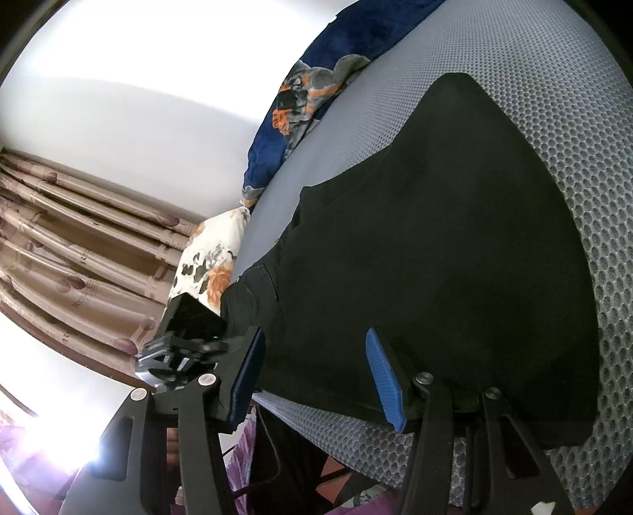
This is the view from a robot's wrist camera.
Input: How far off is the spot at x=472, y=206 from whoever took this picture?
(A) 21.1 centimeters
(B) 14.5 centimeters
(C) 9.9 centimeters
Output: (C)
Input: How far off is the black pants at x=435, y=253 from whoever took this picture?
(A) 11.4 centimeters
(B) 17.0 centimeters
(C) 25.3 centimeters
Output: (A)
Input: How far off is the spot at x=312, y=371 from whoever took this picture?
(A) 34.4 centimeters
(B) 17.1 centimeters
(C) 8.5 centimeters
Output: (B)
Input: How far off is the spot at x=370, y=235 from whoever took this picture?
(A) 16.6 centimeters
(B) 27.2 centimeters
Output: (A)
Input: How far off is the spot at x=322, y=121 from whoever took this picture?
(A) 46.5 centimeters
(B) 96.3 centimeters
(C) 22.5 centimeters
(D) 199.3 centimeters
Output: (A)
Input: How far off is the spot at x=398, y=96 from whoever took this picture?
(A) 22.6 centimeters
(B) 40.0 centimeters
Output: (A)
